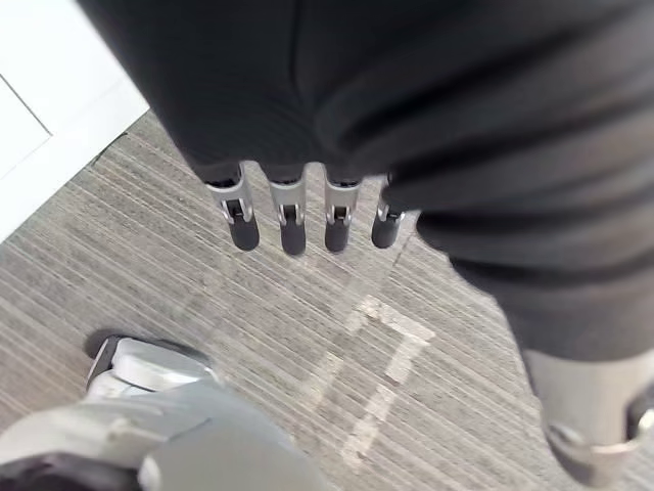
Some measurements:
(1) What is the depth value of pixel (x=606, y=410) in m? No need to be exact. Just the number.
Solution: 0.06
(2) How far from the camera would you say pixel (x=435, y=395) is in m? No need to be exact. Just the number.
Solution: 0.57
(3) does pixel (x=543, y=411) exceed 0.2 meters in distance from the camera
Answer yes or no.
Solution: No
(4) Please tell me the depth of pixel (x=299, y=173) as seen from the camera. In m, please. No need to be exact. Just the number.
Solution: 0.12
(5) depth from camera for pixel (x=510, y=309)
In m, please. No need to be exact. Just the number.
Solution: 0.06
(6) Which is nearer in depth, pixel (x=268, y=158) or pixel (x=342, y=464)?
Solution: pixel (x=268, y=158)
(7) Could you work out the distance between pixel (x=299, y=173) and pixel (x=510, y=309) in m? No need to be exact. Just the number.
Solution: 0.09
